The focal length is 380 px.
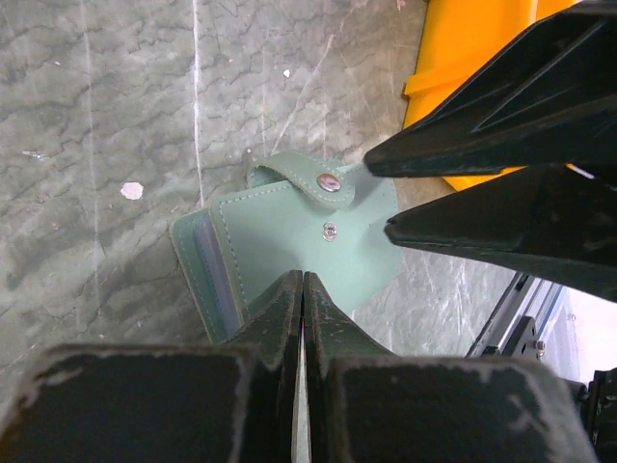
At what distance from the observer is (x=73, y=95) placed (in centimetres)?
12.3

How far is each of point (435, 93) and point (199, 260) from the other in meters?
0.184

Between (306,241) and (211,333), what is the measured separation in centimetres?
5.4

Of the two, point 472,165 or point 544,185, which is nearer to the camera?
point 472,165

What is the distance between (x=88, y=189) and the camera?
126 mm

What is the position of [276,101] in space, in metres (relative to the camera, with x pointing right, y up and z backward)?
(-0.015, 0.064, -0.182)

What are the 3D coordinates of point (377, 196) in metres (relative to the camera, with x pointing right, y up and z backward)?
(0.034, 0.018, -0.186)

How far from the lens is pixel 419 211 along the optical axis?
156 millimetres

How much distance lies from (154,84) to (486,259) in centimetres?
13.8

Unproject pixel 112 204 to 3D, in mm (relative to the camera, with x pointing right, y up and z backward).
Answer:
(-68, 10, -131)

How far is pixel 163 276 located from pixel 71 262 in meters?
0.031

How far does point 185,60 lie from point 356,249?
109 mm

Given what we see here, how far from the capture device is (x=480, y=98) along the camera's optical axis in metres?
0.133

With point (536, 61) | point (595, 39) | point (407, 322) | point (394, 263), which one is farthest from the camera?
point (407, 322)

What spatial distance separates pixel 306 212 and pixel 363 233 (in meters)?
0.039

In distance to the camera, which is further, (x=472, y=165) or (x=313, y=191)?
(x=313, y=191)

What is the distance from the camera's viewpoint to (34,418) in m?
0.029

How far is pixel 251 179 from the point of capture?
0.549 feet

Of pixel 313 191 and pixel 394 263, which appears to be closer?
pixel 313 191

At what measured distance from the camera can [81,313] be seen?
0.406 feet

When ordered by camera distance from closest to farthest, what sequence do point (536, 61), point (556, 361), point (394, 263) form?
point (536, 61), point (394, 263), point (556, 361)

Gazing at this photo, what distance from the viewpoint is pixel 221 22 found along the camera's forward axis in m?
0.162

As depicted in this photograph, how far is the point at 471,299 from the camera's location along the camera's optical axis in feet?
1.083
